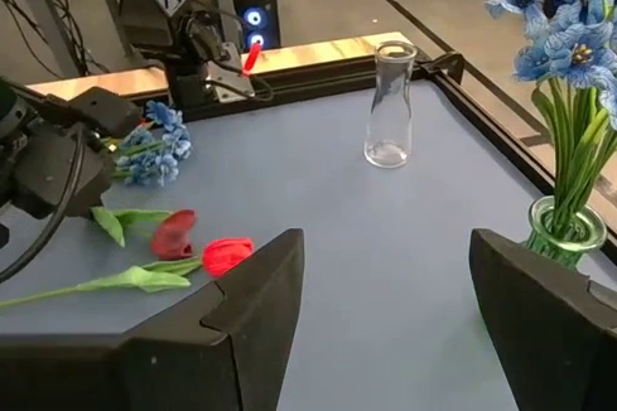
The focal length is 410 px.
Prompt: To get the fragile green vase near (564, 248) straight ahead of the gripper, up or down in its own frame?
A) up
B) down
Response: B

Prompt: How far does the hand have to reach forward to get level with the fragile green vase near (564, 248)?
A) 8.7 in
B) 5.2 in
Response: B

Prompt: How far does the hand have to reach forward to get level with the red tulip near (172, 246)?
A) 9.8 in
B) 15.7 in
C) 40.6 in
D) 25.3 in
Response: A

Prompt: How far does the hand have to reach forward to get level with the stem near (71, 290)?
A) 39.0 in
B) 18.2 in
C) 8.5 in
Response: C

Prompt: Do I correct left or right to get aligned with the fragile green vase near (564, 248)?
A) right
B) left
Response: A

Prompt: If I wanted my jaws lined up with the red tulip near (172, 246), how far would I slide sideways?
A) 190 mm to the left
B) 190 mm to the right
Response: A

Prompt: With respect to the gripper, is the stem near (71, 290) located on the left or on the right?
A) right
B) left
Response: B

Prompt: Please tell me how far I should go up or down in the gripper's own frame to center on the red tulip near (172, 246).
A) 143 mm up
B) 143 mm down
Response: B

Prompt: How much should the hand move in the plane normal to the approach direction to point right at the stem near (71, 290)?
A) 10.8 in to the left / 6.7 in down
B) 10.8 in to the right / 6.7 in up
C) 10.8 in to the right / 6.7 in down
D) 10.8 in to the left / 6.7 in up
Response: A

